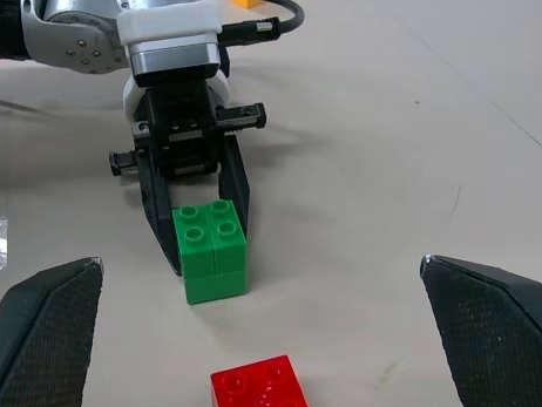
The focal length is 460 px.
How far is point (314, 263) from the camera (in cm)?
24.9
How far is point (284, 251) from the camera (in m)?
0.254
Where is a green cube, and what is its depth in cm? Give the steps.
Position in the image: (191, 226)
Edges: (188, 207), (200, 277)
Span in the image = sqrt((200 - 188)**2 + (277 - 207)**2) = 71 px
True span ~ 3.4 cm
Distance = focal length * true span / span in the image = 460 * 3.4 / 71 = 22.0 cm
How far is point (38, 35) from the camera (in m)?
0.279
